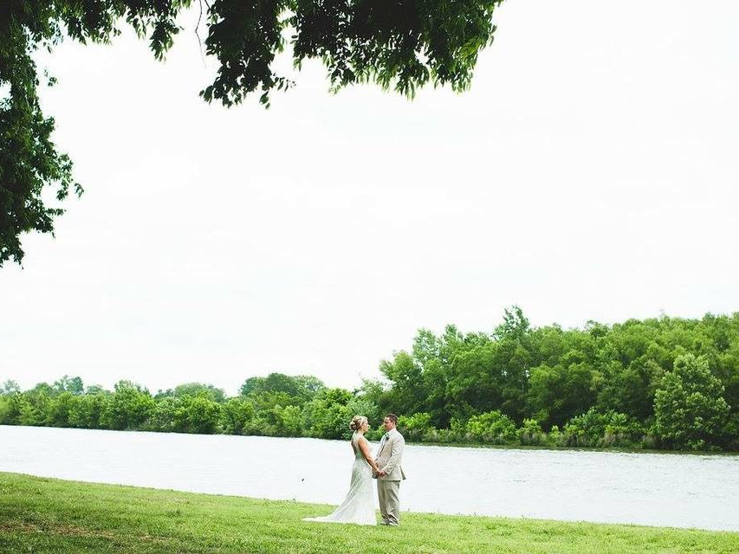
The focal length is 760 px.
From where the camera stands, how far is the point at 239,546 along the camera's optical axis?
12496 millimetres

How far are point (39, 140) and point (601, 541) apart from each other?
20573 mm

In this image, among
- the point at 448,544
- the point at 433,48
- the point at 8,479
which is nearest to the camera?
the point at 433,48

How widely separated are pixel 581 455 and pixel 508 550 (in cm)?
6069

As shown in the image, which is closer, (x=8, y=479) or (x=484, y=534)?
(x=484, y=534)

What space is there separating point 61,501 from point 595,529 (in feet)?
40.0

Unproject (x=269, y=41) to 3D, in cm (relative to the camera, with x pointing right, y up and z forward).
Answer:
(-151, 355, 1146)

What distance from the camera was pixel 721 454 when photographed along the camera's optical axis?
2943 inches

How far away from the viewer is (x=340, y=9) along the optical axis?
35.7 feet

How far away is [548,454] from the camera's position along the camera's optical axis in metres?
74.3

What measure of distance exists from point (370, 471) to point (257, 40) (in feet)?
35.4

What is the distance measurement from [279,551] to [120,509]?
614 cm

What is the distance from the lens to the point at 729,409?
79.9 meters

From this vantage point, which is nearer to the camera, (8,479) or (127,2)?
(127,2)

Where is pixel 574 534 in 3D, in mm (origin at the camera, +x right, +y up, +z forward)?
(4375, -5492, 16258)

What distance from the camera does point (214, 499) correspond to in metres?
21.7

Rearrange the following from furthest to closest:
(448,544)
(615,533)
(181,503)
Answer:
(181,503) → (615,533) → (448,544)

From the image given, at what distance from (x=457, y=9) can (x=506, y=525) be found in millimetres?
11885

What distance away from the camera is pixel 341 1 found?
10773mm

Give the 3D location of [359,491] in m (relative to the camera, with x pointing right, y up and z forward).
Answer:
(-0.22, -5.04, 17.92)

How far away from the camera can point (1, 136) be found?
22.6m

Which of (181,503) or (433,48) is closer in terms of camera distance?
(433,48)

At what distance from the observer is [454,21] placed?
10033mm
